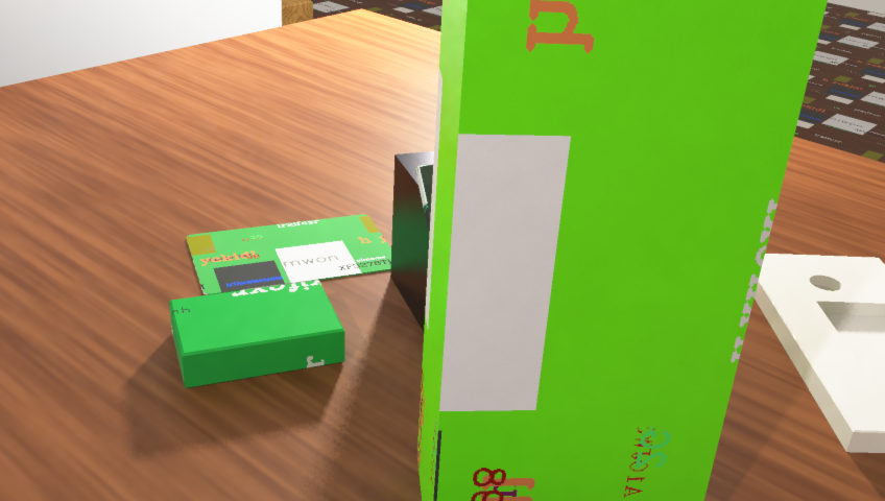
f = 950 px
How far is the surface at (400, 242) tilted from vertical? about 0°
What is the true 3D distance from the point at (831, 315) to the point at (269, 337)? about 23.0cm
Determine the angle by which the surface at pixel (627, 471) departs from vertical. about 0°
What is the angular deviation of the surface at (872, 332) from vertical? about 90°
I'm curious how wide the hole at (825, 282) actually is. about 1.3cm
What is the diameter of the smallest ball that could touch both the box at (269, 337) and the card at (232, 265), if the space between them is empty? about 2.3cm
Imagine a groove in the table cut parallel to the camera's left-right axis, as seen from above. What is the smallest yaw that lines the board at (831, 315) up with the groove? about 89°
